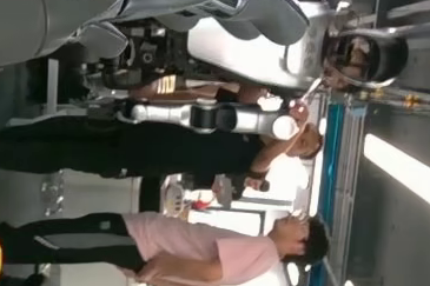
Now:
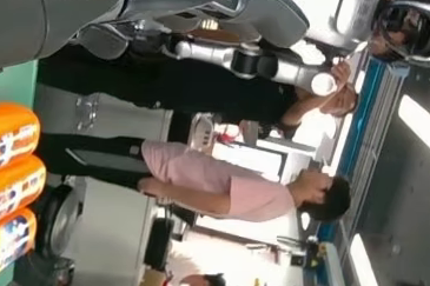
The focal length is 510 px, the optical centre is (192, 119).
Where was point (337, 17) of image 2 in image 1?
[286, 58]
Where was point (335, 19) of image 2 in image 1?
[284, 60]
